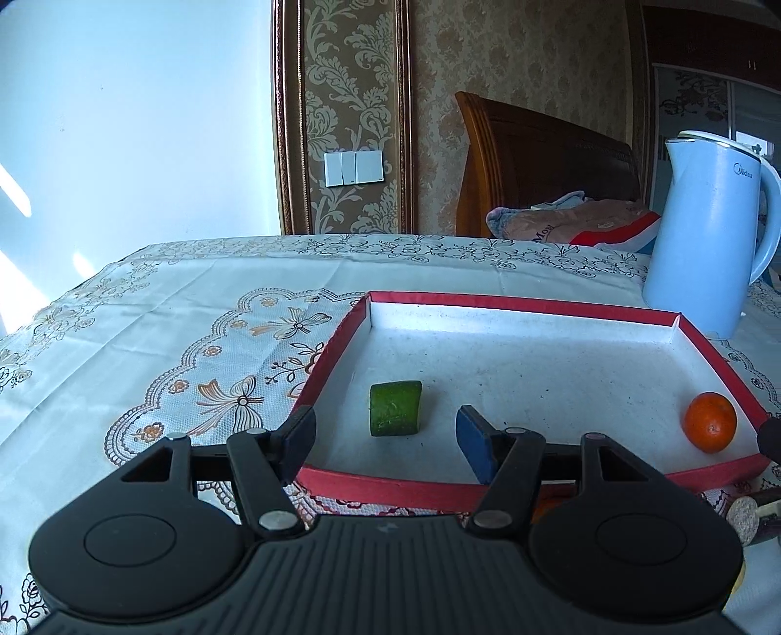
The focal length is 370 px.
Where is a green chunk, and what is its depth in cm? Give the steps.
Location: (394, 402)
Endpoints: (395, 382), (395, 434)
Apparent size = 434 - 382 = 52 px
Actual size ≈ 3.0 cm
Distance from the camera = focal length * actual size / apparent size = 370 * 3.0 / 52 = 21.3 cm
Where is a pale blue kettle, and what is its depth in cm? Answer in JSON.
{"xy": [695, 267], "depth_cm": 29.8}
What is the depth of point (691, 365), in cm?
24.8
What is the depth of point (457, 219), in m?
1.23
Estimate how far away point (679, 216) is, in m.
0.31
